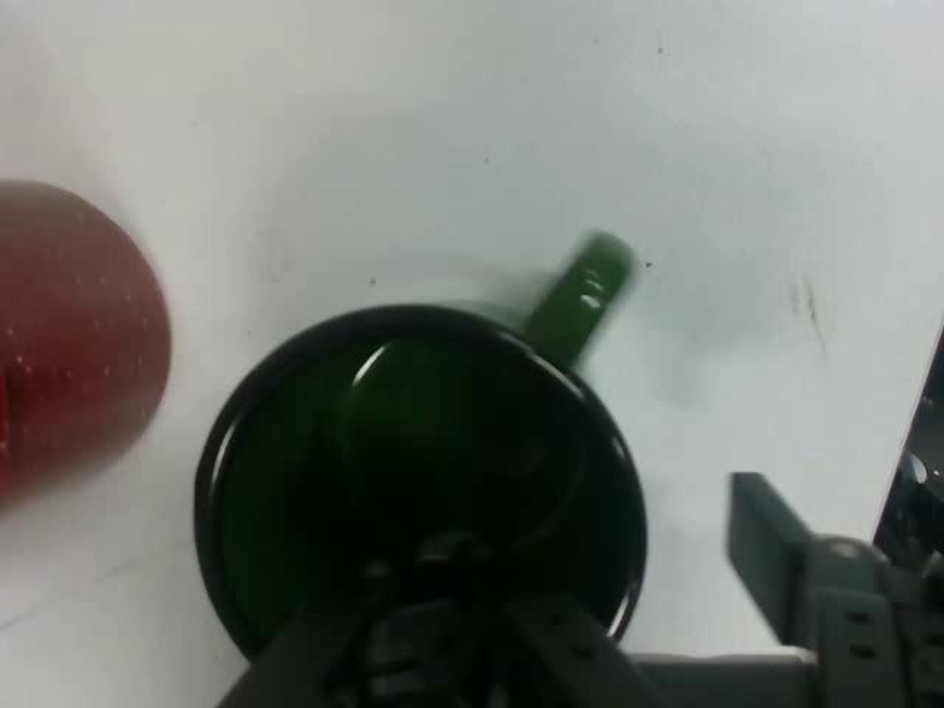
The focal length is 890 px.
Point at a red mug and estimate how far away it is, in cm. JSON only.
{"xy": [83, 313], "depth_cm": 21.8}
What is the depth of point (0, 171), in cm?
26.5
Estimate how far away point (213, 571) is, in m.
0.17
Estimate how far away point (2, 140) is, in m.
0.26
